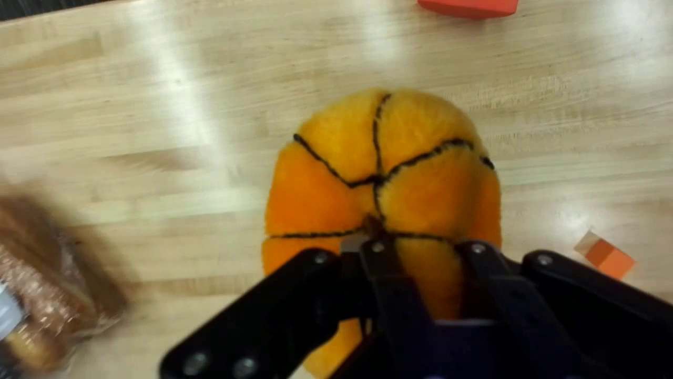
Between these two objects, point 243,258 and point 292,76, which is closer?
point 292,76

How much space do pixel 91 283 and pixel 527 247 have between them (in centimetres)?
52.0

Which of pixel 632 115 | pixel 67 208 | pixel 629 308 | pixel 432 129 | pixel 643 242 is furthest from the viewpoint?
pixel 67 208

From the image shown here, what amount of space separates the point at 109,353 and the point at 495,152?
0.563 meters

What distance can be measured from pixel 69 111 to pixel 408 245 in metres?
0.460

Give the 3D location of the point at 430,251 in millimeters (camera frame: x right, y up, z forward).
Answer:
(33, -22, 136)

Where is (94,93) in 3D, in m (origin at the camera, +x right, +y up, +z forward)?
(-0.269, 0.107, 0.428)

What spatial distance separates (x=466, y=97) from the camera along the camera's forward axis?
380 mm

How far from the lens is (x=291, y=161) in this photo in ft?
0.530

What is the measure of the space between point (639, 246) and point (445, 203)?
37.8cm

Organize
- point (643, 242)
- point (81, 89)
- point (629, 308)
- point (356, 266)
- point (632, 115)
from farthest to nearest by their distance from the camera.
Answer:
1. point (81, 89)
2. point (643, 242)
3. point (632, 115)
4. point (356, 266)
5. point (629, 308)

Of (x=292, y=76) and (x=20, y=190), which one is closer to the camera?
(x=292, y=76)

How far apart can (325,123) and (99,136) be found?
391 mm

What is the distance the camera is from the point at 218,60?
15.75 inches

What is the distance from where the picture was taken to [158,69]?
1.349 feet

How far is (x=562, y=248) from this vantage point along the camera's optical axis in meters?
0.412

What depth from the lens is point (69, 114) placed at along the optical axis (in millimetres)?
439

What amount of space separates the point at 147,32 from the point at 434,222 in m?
0.392

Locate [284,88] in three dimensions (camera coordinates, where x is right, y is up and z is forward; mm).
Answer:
(-55, 106, 400)

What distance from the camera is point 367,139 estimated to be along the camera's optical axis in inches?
5.98

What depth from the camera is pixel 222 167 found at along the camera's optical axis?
1.423ft

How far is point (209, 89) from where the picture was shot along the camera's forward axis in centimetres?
41.0
